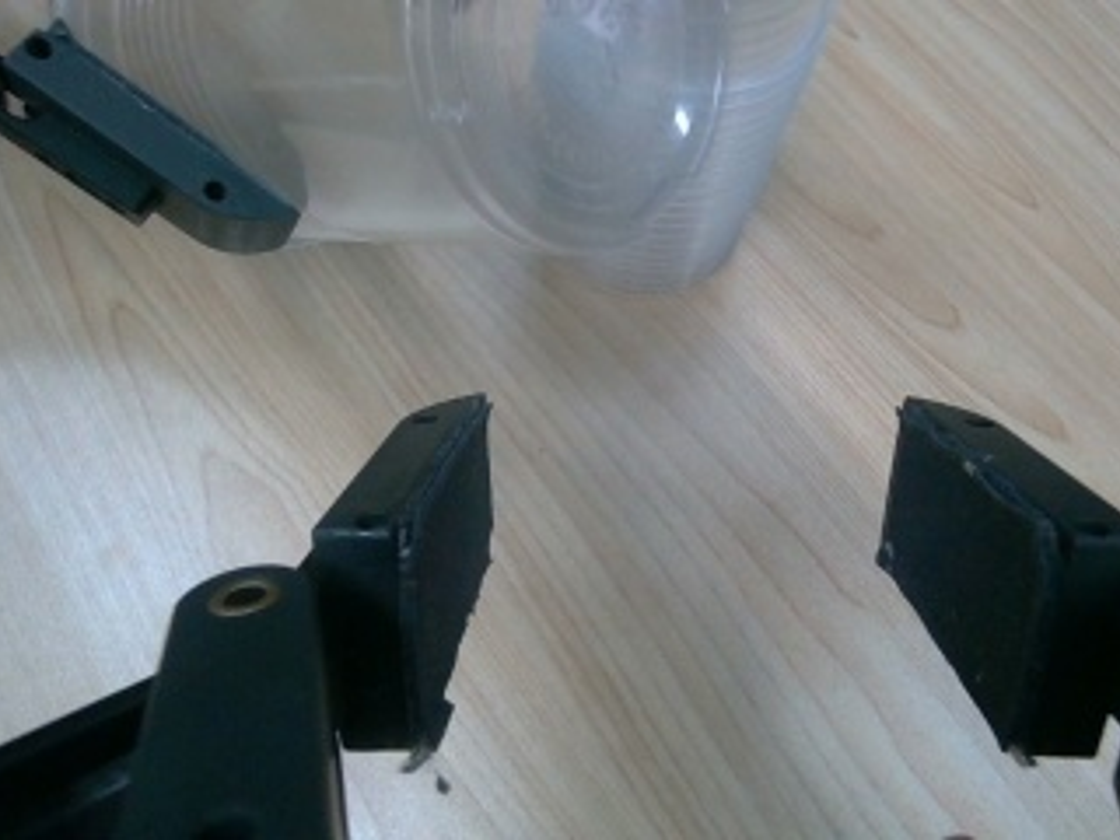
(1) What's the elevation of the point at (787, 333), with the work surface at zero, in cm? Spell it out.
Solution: zero centimetres
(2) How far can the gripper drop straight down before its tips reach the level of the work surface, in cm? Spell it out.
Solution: eleven centimetres
